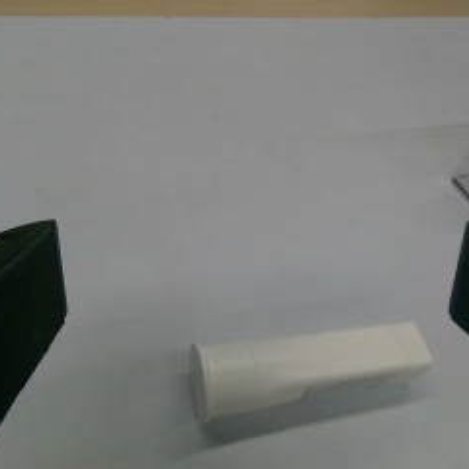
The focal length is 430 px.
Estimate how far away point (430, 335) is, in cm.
19.2
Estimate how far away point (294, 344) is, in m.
0.154
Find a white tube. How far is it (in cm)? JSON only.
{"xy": [249, 376], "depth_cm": 14.3}
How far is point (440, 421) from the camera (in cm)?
16.7
